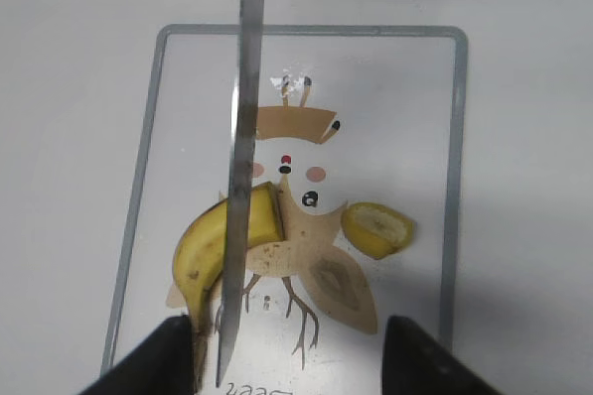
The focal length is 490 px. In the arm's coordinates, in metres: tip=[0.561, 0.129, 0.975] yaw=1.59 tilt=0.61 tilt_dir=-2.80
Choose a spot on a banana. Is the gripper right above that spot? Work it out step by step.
Banana: at (379, 232)
Spot straight below the gripper: (349, 341)
Offset right in the picture ≈ 0.021 m
Offset up in the picture ≈ 0.065 m
Picture right, in the arm's axes = (cos(yaw), sin(yaw)) = (cos(1.59), sin(1.59)) = (-0.019, 1.000)
Picture up, in the arm's axes = (-sin(yaw), cos(yaw)) = (-1.000, -0.019)
Move = offset right * picture right + offset up * picture up = 0.021 * (-0.019, 1.000) + 0.065 * (-1.000, -0.019) = (-0.065, 0.020) m
Target = tip + move = (0.561, 0.129) + (-0.065, 0.020) = (0.496, 0.149) m
Length of the move = sqrt((-0.065)^2 + 0.020^2) = 0.068 m
Lined up (within 0.02 m)? 0.068 >= 0.02, so no
